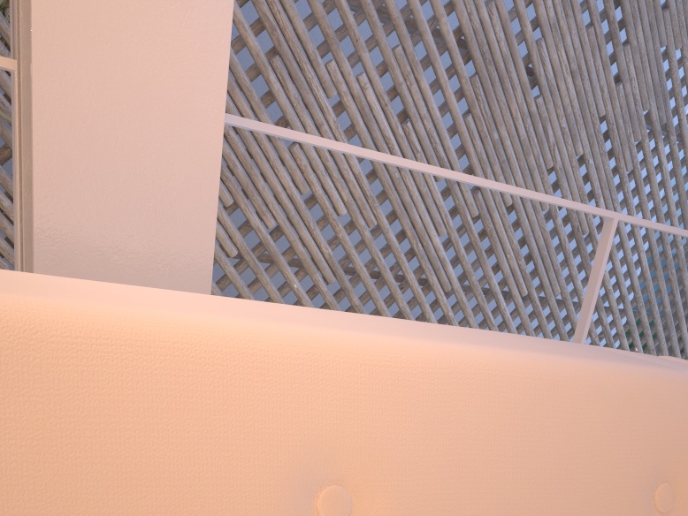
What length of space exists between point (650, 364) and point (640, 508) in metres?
0.10

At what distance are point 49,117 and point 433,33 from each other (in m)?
2.41

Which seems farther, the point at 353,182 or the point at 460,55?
the point at 460,55

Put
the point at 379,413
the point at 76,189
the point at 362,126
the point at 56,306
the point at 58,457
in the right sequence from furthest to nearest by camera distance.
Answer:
the point at 362,126, the point at 76,189, the point at 379,413, the point at 56,306, the point at 58,457

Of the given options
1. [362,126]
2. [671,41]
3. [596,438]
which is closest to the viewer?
[596,438]

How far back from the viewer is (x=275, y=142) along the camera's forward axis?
8.24 ft

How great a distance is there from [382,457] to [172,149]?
411 millimetres

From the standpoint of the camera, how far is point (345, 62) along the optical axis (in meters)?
2.61

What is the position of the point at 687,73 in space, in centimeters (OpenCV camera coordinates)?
(144, -72, 352)

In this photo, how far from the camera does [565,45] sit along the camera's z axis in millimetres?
3118

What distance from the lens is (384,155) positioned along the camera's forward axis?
889mm

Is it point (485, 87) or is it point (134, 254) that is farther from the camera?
point (485, 87)

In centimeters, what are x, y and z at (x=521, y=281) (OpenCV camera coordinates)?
(73, 9, 315)

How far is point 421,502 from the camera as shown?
36cm

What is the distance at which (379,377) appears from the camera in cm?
36

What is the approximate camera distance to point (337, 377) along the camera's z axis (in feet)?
1.16

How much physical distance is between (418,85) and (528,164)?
0.59m

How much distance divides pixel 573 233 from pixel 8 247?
2.21 metres

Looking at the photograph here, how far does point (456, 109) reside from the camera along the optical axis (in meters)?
2.87

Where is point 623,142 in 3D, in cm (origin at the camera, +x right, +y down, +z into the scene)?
(115, -44, 336)

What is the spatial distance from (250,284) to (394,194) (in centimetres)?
59

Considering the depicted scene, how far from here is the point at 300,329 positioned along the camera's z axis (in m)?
0.36

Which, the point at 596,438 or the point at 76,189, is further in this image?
the point at 76,189
